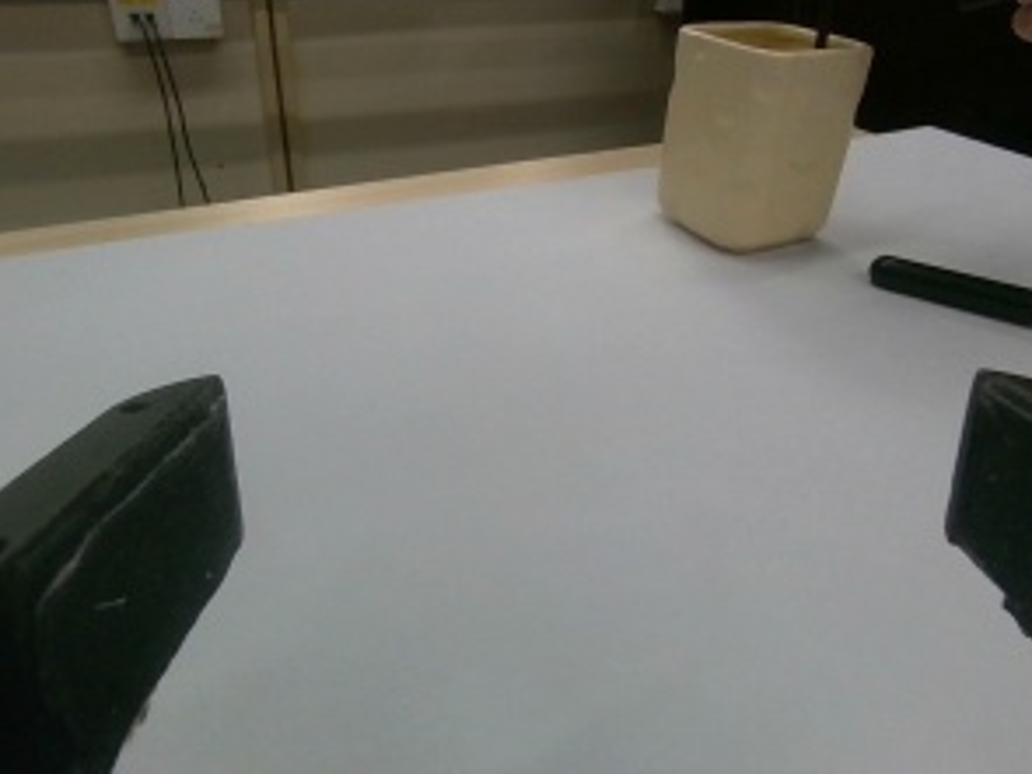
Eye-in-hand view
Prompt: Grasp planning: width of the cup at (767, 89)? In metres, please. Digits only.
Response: 0.098

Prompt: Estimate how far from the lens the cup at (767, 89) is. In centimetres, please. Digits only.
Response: 37.2

